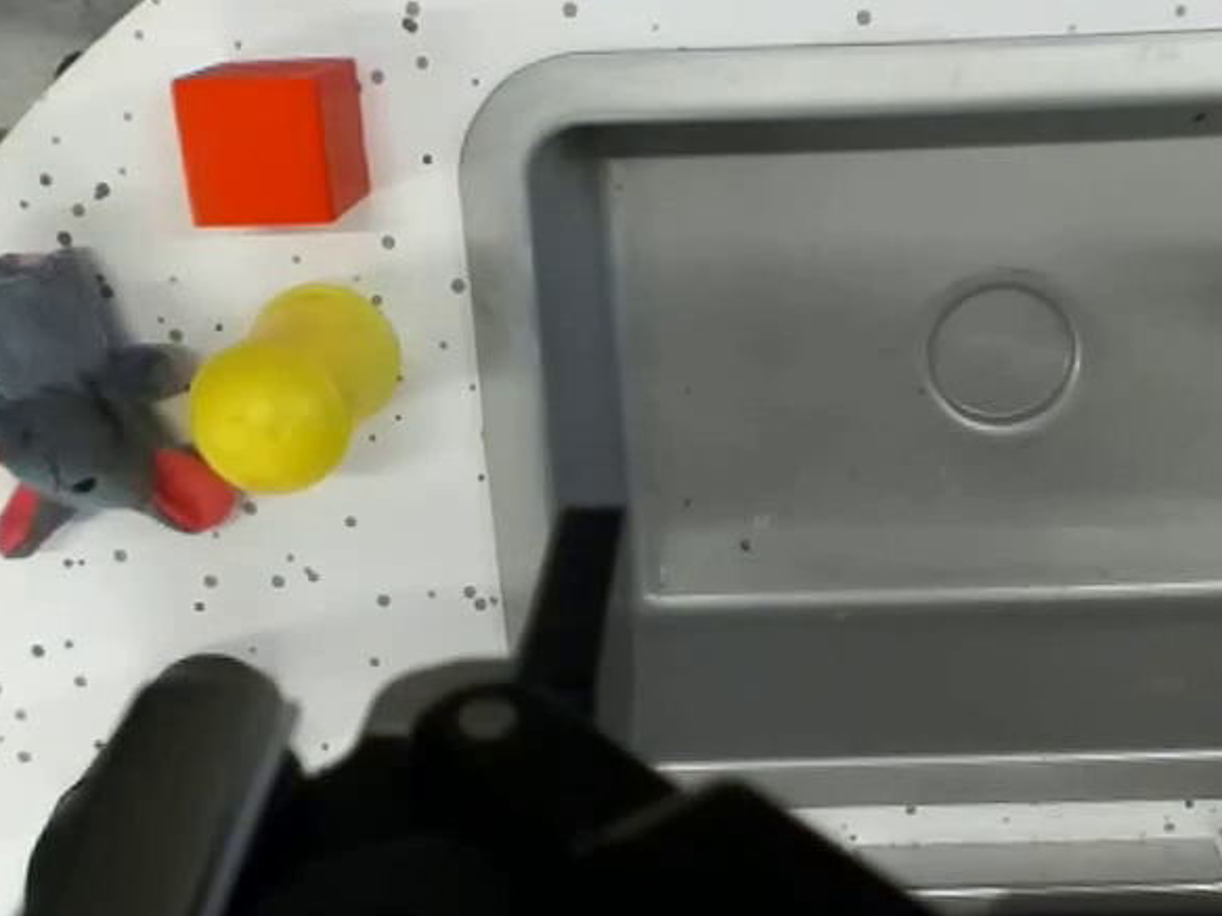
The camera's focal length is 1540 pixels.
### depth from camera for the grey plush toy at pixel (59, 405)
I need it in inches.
approximately 12.8 inches

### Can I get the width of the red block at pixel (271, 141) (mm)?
approximately 36 millimeters

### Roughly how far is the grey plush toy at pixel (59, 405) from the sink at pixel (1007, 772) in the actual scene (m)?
approximately 0.232 meters

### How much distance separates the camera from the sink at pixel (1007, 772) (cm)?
approximately 37.6 centimeters

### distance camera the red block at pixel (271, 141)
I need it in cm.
approximately 30.5 centimeters

